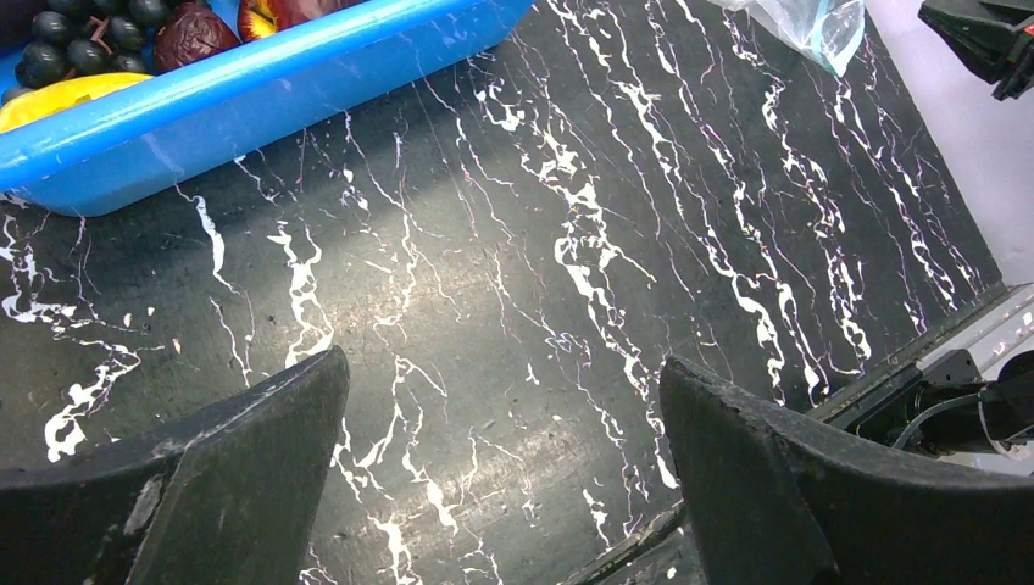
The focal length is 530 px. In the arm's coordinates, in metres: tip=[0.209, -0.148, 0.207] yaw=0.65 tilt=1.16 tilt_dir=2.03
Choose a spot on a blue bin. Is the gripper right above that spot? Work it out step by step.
Blue bin: at (84, 151)
Where the gripper would land: (384, 400)
Gap right in the picture ~ -0.134 m
Gap up in the picture ~ 0.082 m
Picture right, in the arm's axes = (cos(yaw), sin(yaw)) = (cos(0.65), sin(0.65)) = (0.796, 0.605)
Picture up, in the arm's axes = (-sin(yaw), cos(yaw)) = (-0.605, 0.796)
Move = gap right * picture right + gap up * picture up = -0.134 * (0.796, 0.605) + 0.082 * (-0.605, 0.796) = (-0.156, -0.016) m
New position = tip + move = (0.209, -0.148) + (-0.156, -0.016) = (0.053, -0.164) m
Distance to move = sqrt((-0.156)**2 + (-0.016)**2) = 0.157 m
Lined up (within 0.02 m)? 0.157 >= 0.02, so no
